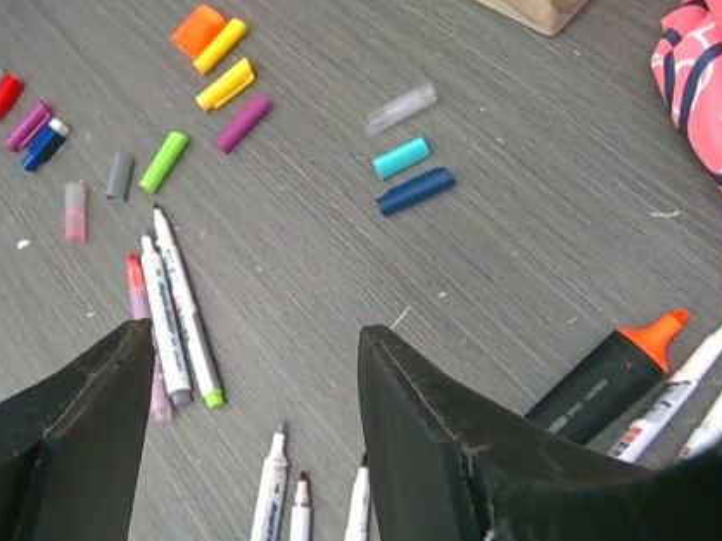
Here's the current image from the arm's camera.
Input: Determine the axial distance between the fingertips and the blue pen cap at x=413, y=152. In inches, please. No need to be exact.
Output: 8 in
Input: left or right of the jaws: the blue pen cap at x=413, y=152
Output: Right
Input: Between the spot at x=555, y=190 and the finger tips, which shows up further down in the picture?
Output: The finger tips
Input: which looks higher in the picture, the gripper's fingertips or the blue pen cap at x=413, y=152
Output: The blue pen cap at x=413, y=152
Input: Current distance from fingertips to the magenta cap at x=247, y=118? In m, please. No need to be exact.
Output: 0.28 m
